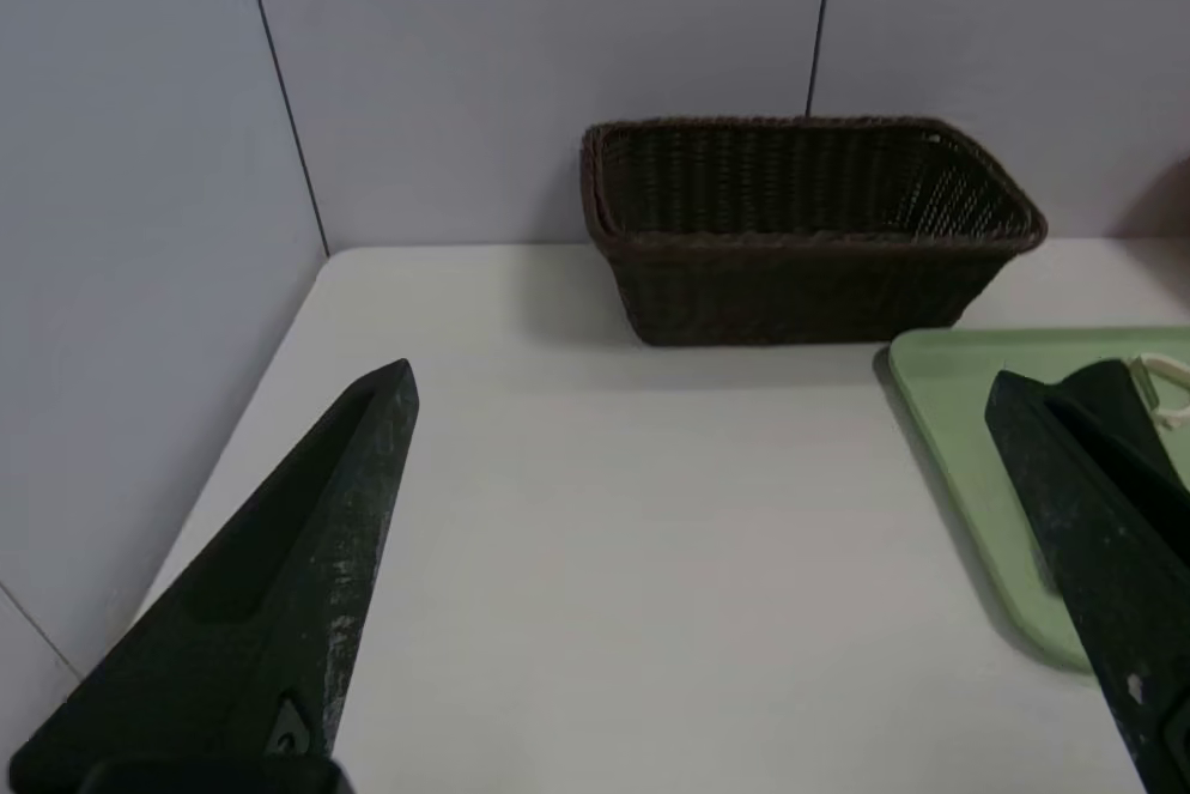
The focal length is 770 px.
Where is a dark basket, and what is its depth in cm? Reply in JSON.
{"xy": [799, 258], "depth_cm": 46.1}
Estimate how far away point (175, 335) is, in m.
0.438
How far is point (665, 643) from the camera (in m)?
0.364
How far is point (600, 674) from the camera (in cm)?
35.1
